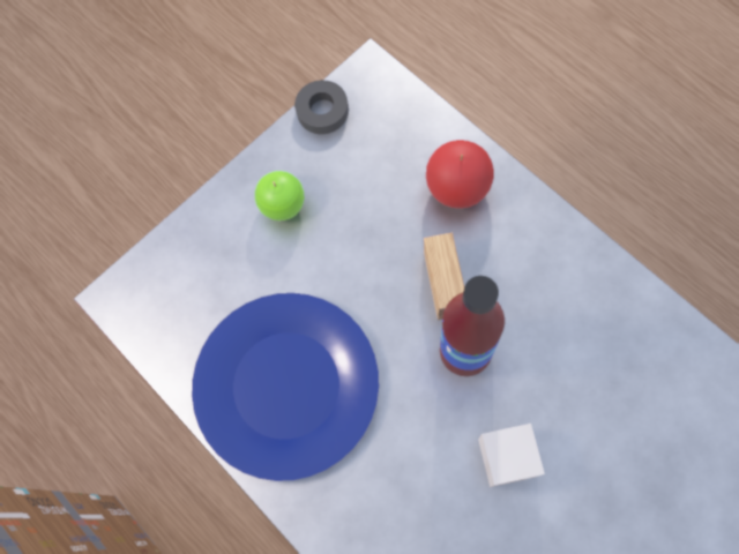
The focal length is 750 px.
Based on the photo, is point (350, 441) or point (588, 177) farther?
point (588, 177)

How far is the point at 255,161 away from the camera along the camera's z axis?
3.120 feet

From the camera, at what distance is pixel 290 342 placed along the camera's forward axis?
871 mm

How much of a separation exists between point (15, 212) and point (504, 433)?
1.456 m

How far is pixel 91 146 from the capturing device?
72.54 inches

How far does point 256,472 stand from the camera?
817mm

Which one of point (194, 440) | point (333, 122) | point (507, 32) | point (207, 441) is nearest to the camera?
point (207, 441)

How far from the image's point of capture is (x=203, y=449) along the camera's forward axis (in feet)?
5.236

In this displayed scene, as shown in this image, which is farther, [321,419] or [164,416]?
[164,416]

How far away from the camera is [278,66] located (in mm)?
1878

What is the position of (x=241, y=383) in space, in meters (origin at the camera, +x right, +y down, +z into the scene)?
(-0.146, 0.122, 0.859)

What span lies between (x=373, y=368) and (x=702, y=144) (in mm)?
1246

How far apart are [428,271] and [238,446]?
0.291 m

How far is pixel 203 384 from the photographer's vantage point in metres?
0.853

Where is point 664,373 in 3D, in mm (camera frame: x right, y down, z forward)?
(328, 107, 836)

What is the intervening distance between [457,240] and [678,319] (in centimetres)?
26.6

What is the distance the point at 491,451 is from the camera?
771 millimetres
